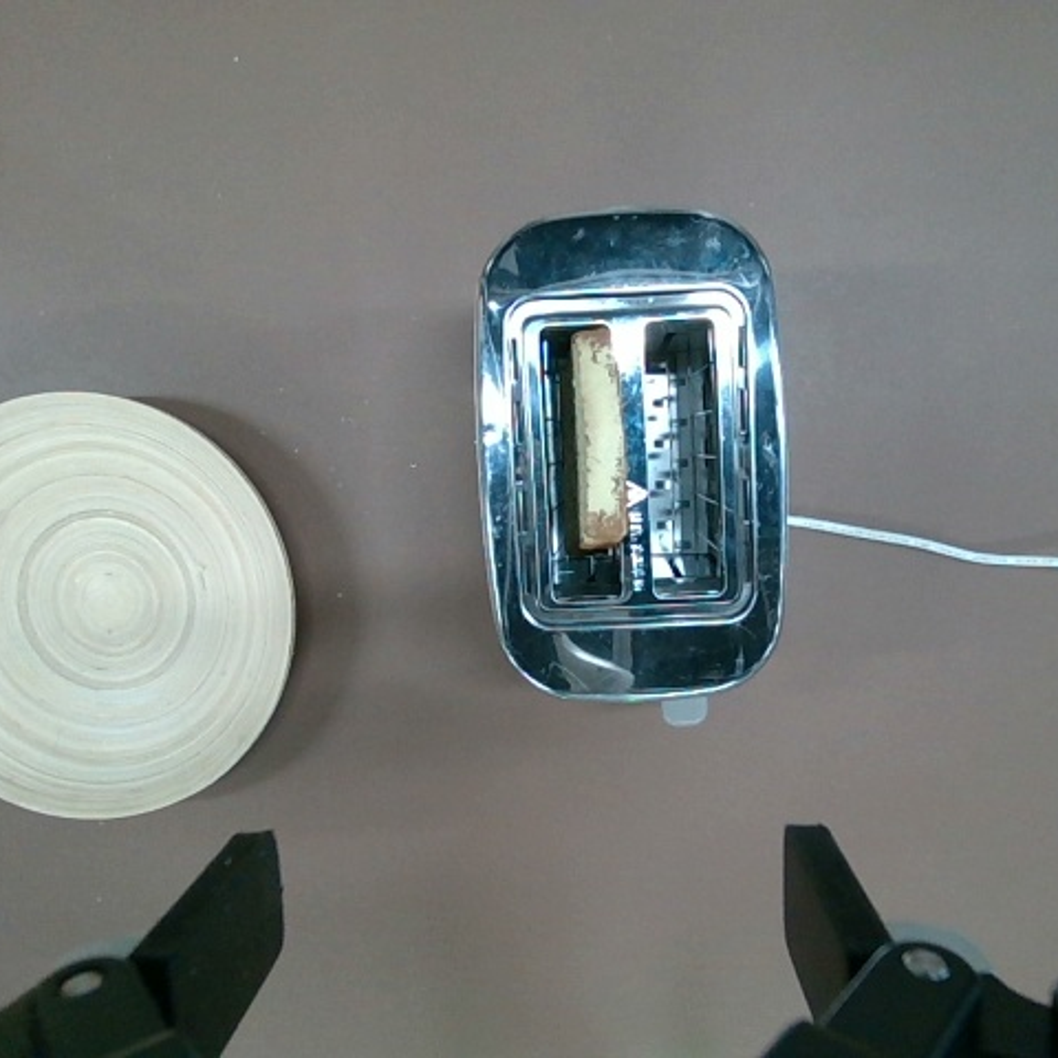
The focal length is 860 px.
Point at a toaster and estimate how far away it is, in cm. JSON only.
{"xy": [629, 252], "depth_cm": 41.5}
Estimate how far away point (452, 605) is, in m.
0.620
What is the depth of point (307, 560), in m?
0.623
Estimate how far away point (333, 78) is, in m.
0.587
